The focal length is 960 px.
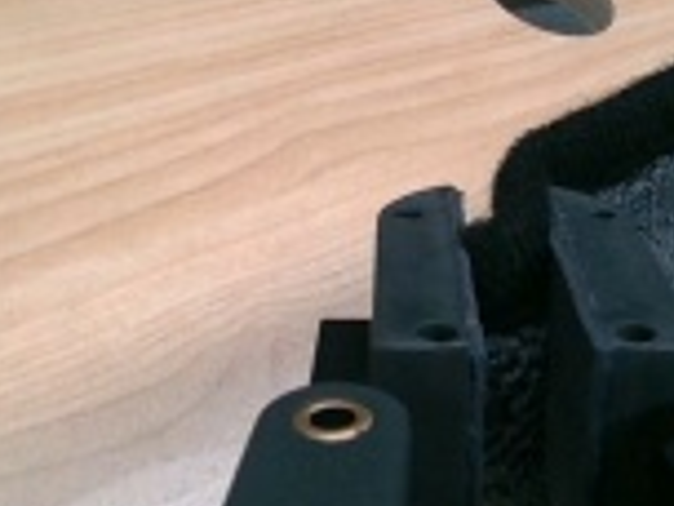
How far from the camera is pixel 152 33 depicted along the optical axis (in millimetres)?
281

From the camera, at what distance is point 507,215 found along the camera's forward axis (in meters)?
0.099

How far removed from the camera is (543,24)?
33.2 cm

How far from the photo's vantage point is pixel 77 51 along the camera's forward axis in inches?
10.63

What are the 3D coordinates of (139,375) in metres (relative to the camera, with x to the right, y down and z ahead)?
(-0.042, 0.026, 0.210)

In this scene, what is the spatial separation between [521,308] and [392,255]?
0.014m

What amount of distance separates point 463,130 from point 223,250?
88 millimetres

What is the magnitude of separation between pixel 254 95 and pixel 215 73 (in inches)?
0.54

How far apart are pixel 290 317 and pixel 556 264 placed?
143 mm

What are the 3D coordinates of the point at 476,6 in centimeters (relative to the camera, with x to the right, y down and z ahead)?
(4.8, -8.5, 32.4)

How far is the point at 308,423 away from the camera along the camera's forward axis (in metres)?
0.072

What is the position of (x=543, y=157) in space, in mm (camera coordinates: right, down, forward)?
(23, -11, 105)

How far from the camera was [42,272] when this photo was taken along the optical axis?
0.728ft

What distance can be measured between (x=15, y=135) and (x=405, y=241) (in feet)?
0.576

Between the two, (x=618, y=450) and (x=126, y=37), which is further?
(x=126, y=37)

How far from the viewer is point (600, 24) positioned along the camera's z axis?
33.7 centimetres

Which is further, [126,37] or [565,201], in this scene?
[126,37]

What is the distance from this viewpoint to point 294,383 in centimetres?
21.6

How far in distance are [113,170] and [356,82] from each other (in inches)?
3.17

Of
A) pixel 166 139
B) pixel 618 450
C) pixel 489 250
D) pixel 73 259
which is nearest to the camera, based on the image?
pixel 618 450

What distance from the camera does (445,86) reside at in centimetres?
29.4

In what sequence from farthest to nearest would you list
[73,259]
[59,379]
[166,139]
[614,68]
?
[614,68]
[166,139]
[73,259]
[59,379]
